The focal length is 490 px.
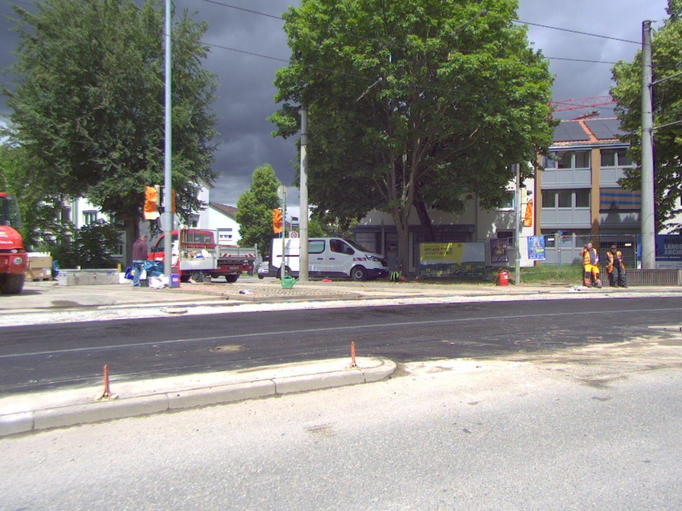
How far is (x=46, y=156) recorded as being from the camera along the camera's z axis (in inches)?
1278

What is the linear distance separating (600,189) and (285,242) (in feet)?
74.2

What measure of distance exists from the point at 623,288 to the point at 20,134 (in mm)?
32996

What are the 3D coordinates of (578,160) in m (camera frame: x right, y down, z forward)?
(16.72, -6.41, 33.91)

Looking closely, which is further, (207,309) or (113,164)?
(113,164)

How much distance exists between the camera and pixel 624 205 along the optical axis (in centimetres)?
3178

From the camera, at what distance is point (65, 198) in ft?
122

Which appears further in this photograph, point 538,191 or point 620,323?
point 538,191

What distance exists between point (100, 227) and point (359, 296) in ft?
102

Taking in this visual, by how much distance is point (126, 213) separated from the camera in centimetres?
3497

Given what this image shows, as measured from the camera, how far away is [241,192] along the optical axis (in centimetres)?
5094

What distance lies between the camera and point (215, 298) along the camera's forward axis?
1228 centimetres

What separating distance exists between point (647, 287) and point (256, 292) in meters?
13.1

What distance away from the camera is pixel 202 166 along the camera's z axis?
3763 cm

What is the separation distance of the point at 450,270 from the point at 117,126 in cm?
2255

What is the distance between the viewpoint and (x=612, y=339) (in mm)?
7596

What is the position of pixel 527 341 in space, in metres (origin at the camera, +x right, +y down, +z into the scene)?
(2.81, 1.25, 7.34)

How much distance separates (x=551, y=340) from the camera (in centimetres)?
738

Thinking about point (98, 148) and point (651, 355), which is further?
point (98, 148)

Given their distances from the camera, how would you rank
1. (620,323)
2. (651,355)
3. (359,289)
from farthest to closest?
1. (359,289)
2. (620,323)
3. (651,355)

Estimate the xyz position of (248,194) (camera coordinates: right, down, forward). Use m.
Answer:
(-9.83, -6.23, 51.33)

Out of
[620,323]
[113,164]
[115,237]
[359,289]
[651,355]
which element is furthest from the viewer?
[115,237]

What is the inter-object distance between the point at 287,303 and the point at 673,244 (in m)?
21.1
